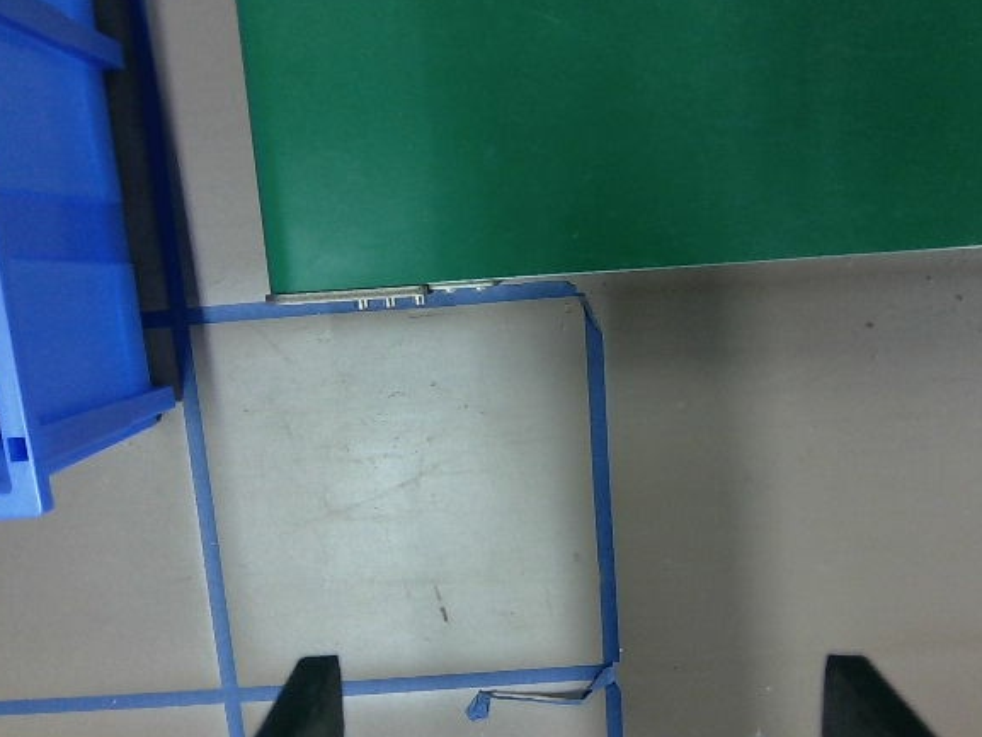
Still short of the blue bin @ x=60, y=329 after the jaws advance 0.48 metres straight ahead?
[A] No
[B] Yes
[A]
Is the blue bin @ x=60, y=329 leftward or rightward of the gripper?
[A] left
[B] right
[A]
